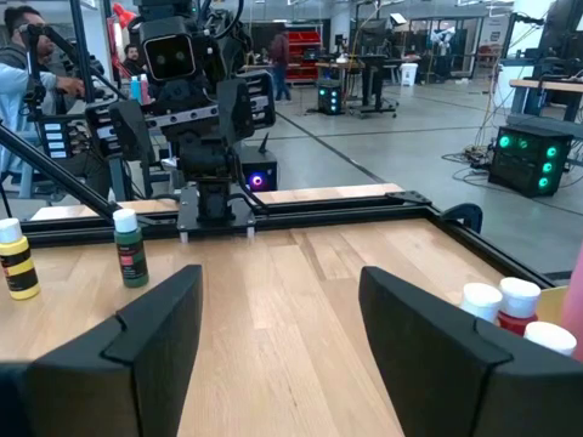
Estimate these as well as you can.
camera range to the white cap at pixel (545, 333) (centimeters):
25.8
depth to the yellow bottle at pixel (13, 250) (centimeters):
46.9
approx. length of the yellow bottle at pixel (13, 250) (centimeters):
10.2
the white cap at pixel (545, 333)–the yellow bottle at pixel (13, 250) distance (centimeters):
52.2
